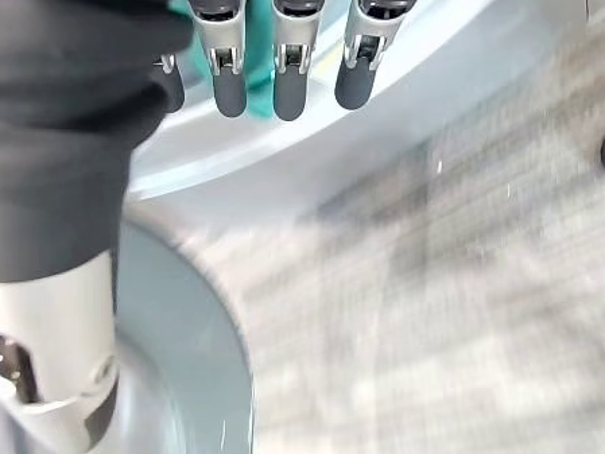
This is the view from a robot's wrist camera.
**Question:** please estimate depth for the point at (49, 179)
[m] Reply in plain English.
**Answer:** Roughly 0.057m.

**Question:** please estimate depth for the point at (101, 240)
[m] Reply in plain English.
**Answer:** Roughly 0.072m.

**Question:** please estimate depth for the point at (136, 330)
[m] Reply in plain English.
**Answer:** Roughly 0.228m.

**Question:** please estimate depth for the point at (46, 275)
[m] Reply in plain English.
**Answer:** Roughly 0.066m.

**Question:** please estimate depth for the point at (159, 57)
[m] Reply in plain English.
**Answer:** Roughly 0.064m.

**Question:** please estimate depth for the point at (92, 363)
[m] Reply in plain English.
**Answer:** Roughly 0.082m.

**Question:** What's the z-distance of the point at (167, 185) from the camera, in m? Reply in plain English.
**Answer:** Roughly 0.235m from the viewpoint.

